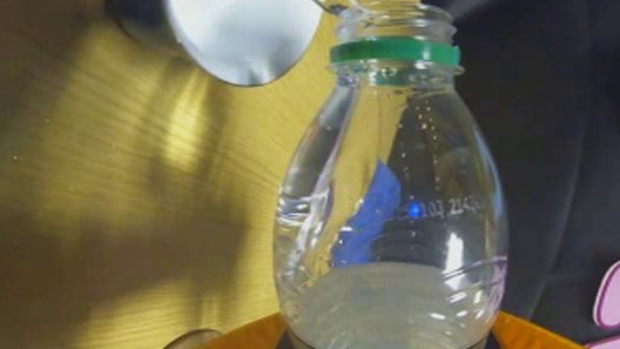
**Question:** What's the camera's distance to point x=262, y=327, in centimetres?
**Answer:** 12.9 cm or so.

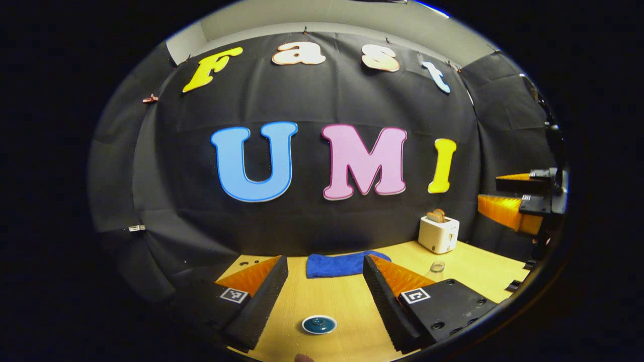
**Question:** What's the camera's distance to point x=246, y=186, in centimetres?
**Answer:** 51.8 cm or so.

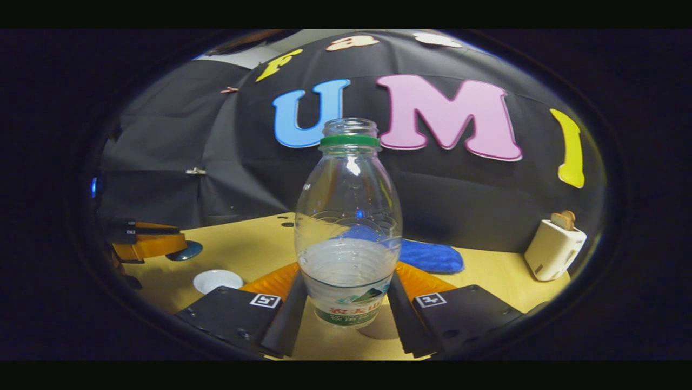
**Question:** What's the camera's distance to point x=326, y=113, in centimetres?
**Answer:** 59.6 cm or so.

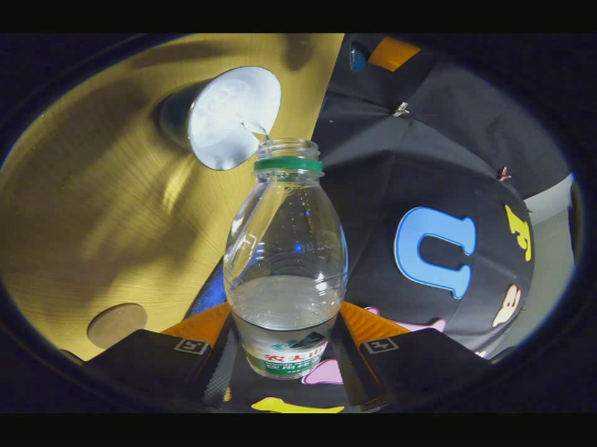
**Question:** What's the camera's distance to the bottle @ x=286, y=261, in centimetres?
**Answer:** 8.9 cm or so.

